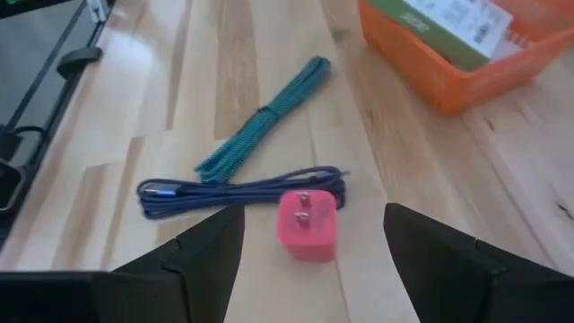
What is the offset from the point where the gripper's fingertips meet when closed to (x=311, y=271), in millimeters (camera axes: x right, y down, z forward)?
(5, 52, 81)

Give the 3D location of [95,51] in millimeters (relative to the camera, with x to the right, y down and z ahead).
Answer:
(-259, -151, 387)

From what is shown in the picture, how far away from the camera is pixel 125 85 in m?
0.34

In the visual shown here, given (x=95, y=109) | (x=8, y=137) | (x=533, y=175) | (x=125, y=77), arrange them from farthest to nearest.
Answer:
(x=125, y=77) → (x=95, y=109) → (x=8, y=137) → (x=533, y=175)

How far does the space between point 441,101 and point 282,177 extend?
0.14 metres

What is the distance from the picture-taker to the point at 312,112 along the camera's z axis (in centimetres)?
26.6

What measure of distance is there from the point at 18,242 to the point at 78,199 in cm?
5.4

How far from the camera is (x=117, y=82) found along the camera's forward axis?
35.0 centimetres

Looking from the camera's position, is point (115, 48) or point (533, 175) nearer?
point (533, 175)

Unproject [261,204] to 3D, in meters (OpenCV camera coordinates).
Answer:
(-0.021, 0.031, 0.224)

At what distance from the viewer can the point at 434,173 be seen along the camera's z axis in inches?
8.34

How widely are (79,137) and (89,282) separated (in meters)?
0.34

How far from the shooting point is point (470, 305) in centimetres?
6.4

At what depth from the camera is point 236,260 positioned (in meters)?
0.09

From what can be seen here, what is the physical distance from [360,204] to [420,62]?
0.12 metres

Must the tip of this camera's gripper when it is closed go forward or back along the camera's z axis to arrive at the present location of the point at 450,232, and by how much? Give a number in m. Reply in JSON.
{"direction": "back", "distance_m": 0.031}

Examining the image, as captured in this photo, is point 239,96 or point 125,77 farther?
point 125,77

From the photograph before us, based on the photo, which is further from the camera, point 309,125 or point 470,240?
point 309,125

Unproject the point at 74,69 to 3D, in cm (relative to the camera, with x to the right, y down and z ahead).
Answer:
(-28.3, -12.5, 38.2)

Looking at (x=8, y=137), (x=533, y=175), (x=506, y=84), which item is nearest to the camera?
(x=533, y=175)

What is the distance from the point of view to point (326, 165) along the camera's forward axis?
23.2 centimetres

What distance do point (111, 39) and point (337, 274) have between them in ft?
1.44

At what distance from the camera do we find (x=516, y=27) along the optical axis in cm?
24.1

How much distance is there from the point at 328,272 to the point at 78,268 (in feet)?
0.62

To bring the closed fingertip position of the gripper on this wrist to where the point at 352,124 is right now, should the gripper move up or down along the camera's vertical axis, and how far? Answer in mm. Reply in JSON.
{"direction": "up", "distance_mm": 52}

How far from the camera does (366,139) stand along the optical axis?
0.785 ft

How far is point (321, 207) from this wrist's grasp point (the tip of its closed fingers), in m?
0.06
